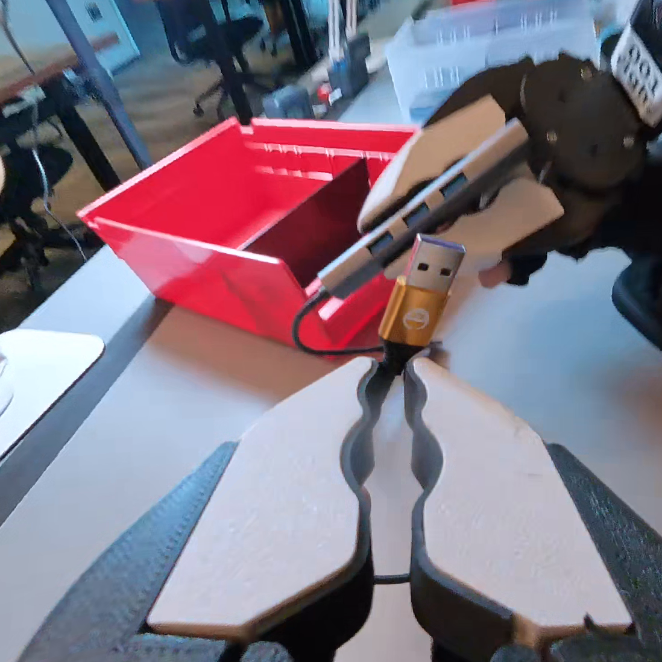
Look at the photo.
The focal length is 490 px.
Estimate the true distance between point (x=20, y=211) and point (x=642, y=486).
Answer: About 247.1 cm.
Point (x=568, y=241) is how far from point (x=320, y=43)?
Answer: About 494.9 cm.
Identify whichever of point (x=320, y=43) and point (x=20, y=211) lies farther from the camera.
Answer: Point (x=320, y=43).
